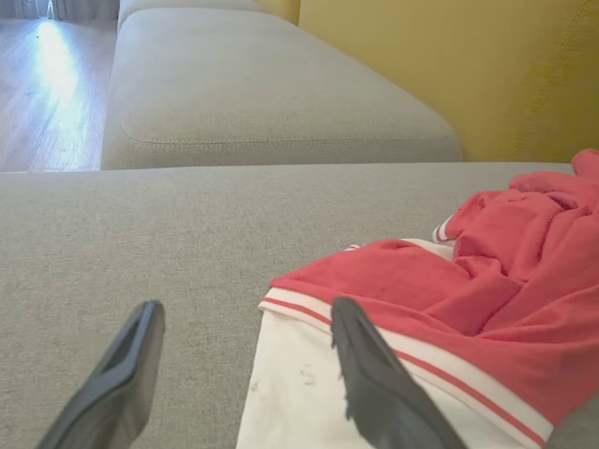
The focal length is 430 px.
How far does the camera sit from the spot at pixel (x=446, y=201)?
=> 39.5 cm.
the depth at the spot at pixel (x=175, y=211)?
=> 33.4 cm.
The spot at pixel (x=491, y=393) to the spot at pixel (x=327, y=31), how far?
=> 129.5 cm.
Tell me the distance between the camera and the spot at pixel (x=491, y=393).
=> 19.3 cm.
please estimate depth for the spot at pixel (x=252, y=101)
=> 65.8 cm.
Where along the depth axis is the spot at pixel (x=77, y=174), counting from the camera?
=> 39.2 cm.
